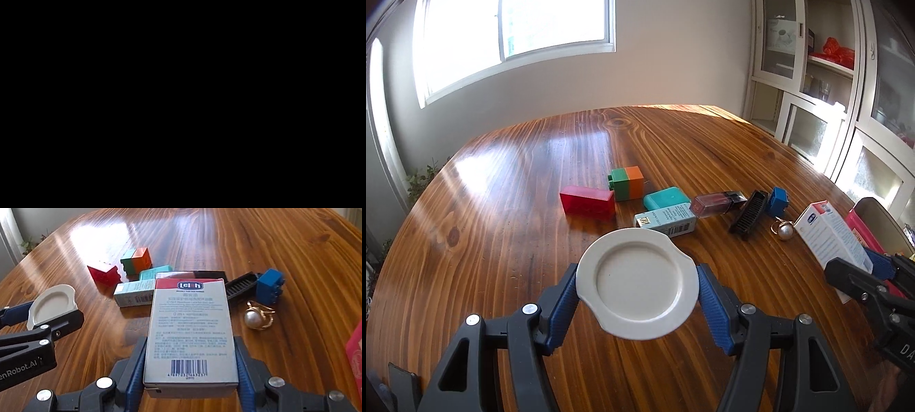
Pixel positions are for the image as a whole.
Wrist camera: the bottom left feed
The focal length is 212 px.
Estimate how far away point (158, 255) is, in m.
0.379
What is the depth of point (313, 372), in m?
0.164
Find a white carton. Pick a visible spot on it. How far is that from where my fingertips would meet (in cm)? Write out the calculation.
Where the fingertips would meet: at (191, 346), depth ~ 12.9 cm
White carton: at (190, 328), depth ~ 11.2 cm
Forward = object depth - fingertip depth = 11.2 - 12.9 = -1.7 cm
Right of the fingertips ~ -0.1 cm
Down from the fingertips ~ -1.5 cm
Total distance = sqrt(forward**2 + right**2 + down**2) = sqrt((-1.7)**2 + (-0.1)**2 + (-1.5)**2) = 2.3 cm
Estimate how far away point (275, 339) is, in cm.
20.4
